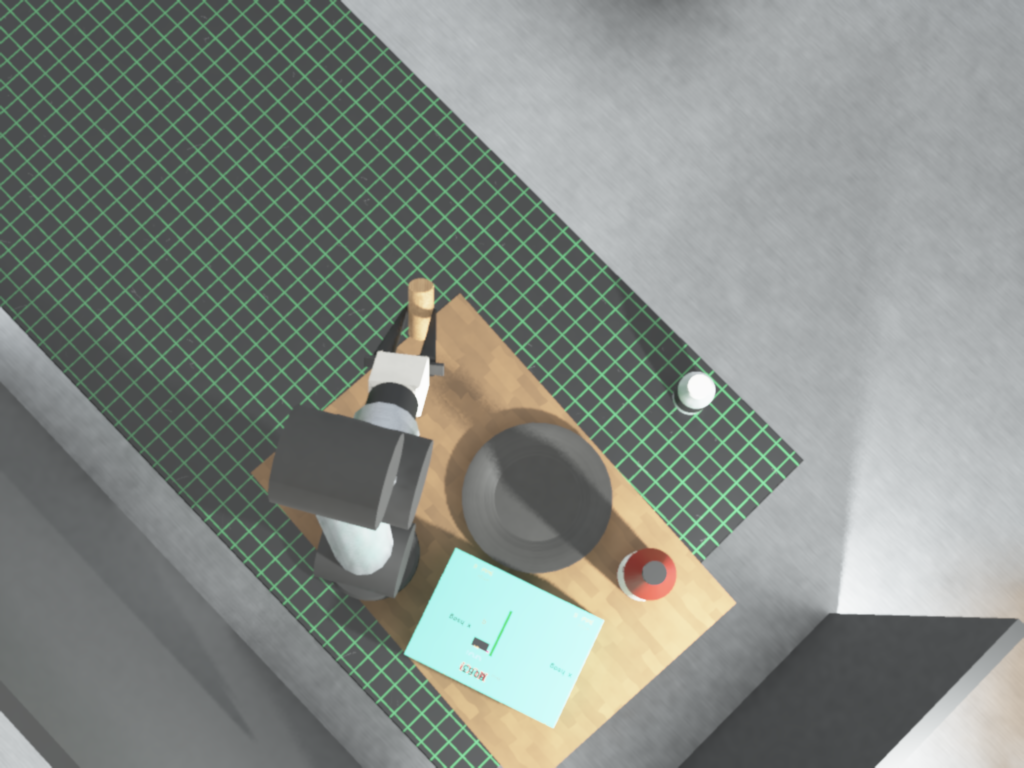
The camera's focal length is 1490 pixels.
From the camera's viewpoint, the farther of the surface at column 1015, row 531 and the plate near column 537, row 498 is the surface at column 1015, row 531.
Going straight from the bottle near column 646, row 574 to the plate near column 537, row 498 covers 0.25 m.
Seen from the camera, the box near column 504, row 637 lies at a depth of 1.95 m.
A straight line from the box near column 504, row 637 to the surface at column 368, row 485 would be 0.61 m long.
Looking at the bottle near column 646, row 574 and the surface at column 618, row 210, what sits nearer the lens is the bottle near column 646, row 574.
